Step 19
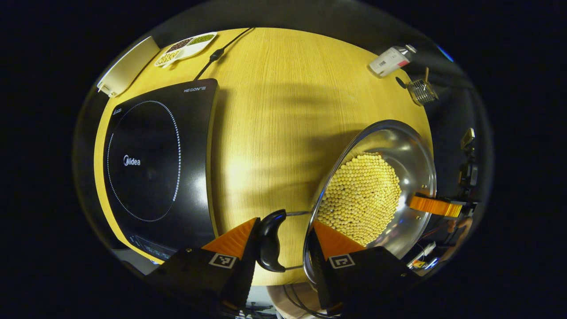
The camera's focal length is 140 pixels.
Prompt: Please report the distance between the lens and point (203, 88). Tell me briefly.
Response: Point (203, 88) appears at a camera distance of 0.117 metres.

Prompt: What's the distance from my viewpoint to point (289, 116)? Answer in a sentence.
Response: From the look of it, point (289, 116) is 0.165 metres from the camera.

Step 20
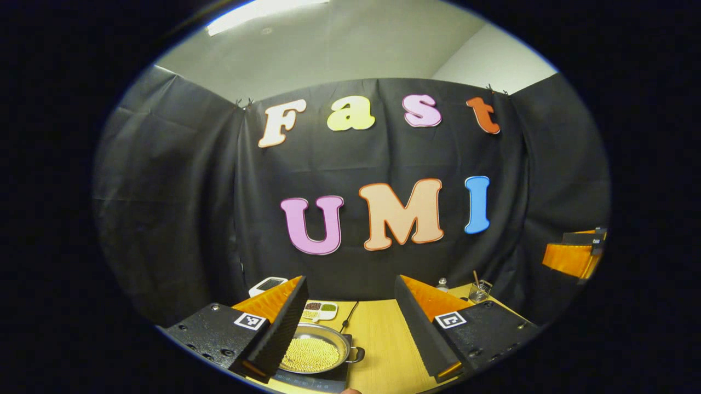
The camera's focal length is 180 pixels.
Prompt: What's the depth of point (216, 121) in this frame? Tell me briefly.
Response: The distance between the lens and point (216, 121) is 0.832 metres.

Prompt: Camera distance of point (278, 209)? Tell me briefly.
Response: Looking through the camera, point (278, 209) is about 0.751 metres away.

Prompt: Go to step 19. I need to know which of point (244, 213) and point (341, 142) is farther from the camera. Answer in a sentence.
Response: Checking point (244, 213) against point (341, 142), the farther from the camera turns out to be point (341, 142).

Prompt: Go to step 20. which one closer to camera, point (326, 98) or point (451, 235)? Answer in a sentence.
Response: From the camera's viewpoint, the closer of point (326, 98) and point (451, 235) is point (451, 235).

